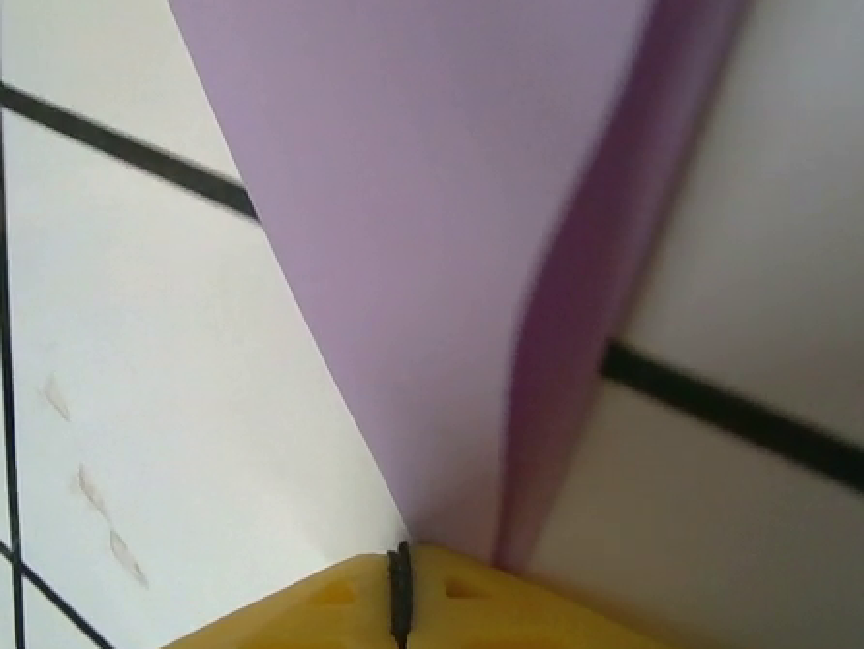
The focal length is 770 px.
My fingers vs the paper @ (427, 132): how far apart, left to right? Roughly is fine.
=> 2 millimeters right
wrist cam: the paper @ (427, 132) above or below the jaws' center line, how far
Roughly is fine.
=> 55 millimeters up
